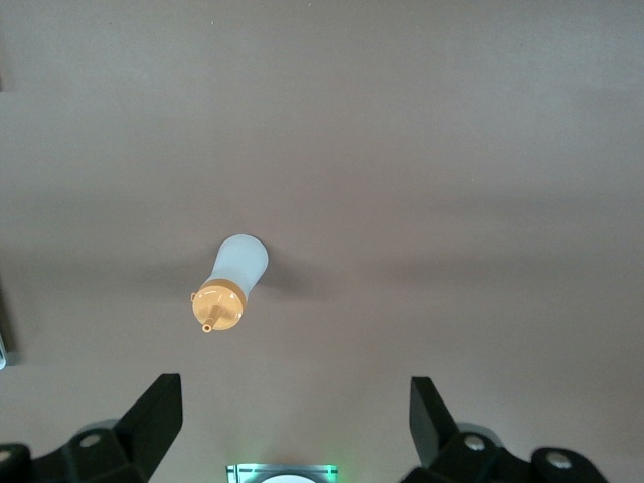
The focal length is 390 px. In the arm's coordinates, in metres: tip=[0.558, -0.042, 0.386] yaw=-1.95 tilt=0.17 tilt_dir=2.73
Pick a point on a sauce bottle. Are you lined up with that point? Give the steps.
Sauce bottle: pixel (233, 281)
Spot straight below the gripper: (314, 206)
Gap right in the image: about -0.087 m
Gap up in the image: about -0.055 m
Image right, in the arm's axes = (cos(yaw), sin(yaw)) = (cos(-1.95), sin(-1.95)) = (-0.370, -0.929)
Image up, in the arm's axes = (-sin(yaw), cos(yaw)) = (0.929, -0.370)
Move = gap right * image right + gap up * image up = -0.087 * (-0.370, -0.929) + (-0.055) * (0.929, -0.370) = (-0.019, 0.101) m
Target = tip + move = (0.558, -0.042) + (-0.019, 0.101) = (0.539, 0.059) m
Length of the move = sqrt((-0.019)^2 + 0.101^2) = 0.103 m
Lined up (within 0.02 m)? 0.103 >= 0.02, so no
